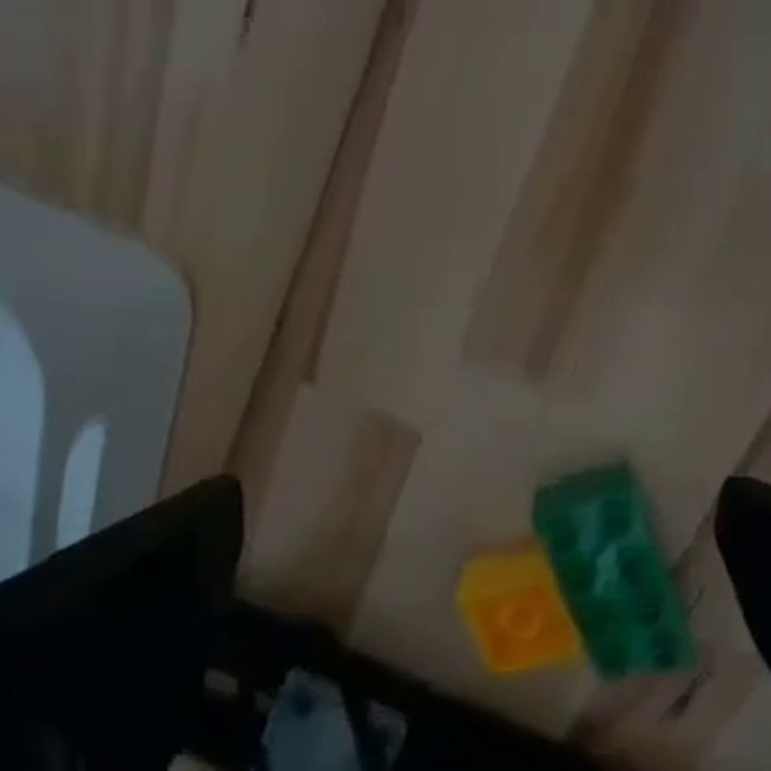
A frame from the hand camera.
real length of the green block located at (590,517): 3 inches
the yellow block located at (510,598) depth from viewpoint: 9 inches
